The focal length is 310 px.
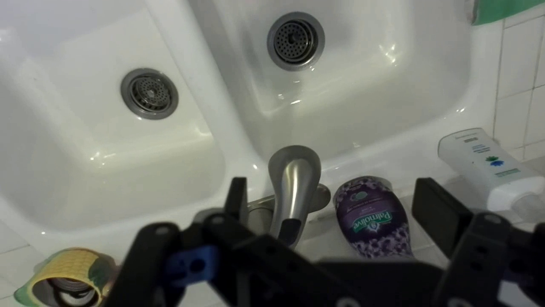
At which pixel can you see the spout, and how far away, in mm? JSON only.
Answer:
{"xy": [296, 183], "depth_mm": 292}

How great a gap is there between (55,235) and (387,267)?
2.094 ft

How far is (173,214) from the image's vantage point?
0.557m

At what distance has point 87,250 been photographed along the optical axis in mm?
573

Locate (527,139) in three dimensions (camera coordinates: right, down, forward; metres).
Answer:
(0.434, -0.025, 0.533)

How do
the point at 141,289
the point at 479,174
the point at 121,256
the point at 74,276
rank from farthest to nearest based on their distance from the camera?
the point at 121,256 > the point at 74,276 > the point at 479,174 > the point at 141,289

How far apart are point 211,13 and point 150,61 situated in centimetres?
17.3

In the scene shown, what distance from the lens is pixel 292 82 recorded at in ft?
2.157

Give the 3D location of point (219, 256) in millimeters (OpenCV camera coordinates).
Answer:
(-19, 37, 112)

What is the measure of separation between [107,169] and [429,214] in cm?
70.0

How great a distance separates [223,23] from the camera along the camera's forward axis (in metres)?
0.565

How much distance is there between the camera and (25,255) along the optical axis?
1.902 ft

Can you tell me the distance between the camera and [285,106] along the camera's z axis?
2.206 feet

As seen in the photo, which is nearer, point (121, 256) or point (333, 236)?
point (333, 236)

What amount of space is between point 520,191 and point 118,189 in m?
0.677

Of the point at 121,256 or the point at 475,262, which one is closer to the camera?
the point at 475,262

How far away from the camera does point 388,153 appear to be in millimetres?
520

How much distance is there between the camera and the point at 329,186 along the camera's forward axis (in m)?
0.547
